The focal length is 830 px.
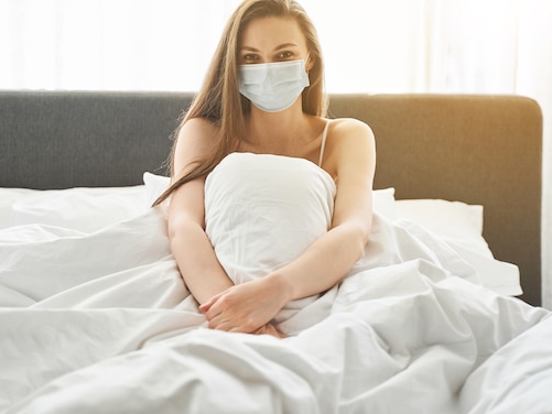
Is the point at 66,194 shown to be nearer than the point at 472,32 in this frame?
Yes

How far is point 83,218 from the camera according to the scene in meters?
2.12

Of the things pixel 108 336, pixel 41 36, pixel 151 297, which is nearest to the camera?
pixel 108 336

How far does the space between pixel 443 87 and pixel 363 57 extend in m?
0.30

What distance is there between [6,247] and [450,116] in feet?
4.50

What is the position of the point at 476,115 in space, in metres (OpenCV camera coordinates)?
(0.60, -0.27, 2.46)

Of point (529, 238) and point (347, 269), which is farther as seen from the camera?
point (529, 238)

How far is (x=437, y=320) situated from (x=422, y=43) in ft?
6.07

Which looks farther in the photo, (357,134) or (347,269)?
(357,134)

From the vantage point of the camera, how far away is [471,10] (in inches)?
114

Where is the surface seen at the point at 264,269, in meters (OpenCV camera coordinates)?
(-0.02, 0.12, 1.59)

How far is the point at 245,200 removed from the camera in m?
1.66

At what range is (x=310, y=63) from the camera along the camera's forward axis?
2074 millimetres

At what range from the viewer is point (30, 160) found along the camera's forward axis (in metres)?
2.38

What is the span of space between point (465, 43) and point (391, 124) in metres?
0.64

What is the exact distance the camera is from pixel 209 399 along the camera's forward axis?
93 cm

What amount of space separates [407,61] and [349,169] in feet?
3.78

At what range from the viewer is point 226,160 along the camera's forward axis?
1.79 m

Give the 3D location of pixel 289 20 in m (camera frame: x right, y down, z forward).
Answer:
(0.03, -0.45, 1.99)

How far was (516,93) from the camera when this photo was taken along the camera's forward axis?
2892 millimetres

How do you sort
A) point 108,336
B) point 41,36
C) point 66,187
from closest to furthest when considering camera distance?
point 108,336 → point 66,187 → point 41,36

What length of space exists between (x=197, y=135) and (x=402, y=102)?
749 mm

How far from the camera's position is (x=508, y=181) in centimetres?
246
